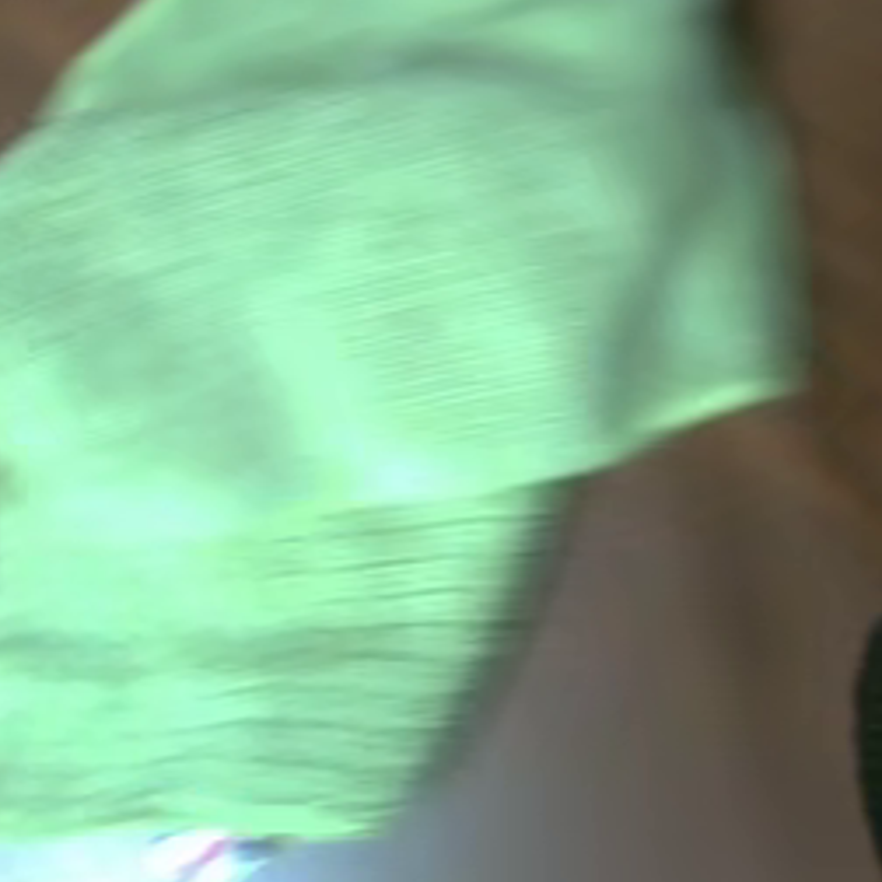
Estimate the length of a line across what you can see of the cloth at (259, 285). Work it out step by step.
Physical size ≈ 16.9 cm
Edges: (60, 87), (531, 557)
Size in pixels = √((531 − 60)² + (557 − 87)²) = 665 px
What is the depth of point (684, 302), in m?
0.247
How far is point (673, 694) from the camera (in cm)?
24.9
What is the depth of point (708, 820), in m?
0.242
